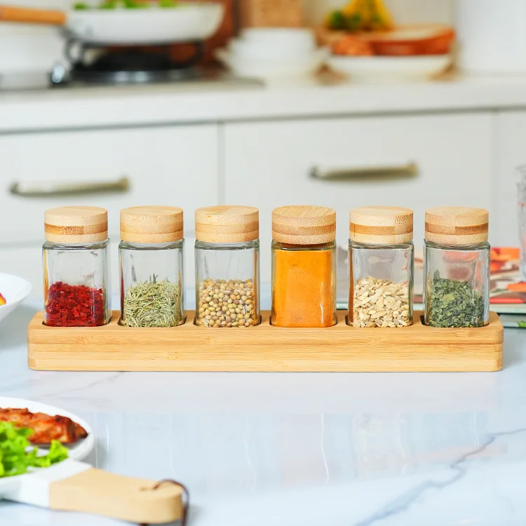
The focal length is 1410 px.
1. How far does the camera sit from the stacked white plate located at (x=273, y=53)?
Measured from the camera, the stacked white plate located at (x=273, y=53) is 79.1 inches away.
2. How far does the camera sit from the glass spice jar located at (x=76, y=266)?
Measured from the camera, the glass spice jar located at (x=76, y=266) is 40.9 inches away.
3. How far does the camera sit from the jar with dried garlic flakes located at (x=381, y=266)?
Measured from the camera, the jar with dried garlic flakes located at (x=381, y=266) is 40.8 inches away.
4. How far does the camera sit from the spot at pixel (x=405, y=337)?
Measured from the camera, the spot at pixel (x=405, y=337) is 40.2 inches away.
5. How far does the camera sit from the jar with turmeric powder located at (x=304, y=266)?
Measured from the camera, the jar with turmeric powder located at (x=304, y=266) is 40.5 inches away.
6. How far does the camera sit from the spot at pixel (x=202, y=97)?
Measured from the camera, the spot at pixel (x=202, y=97) is 71.3 inches away.
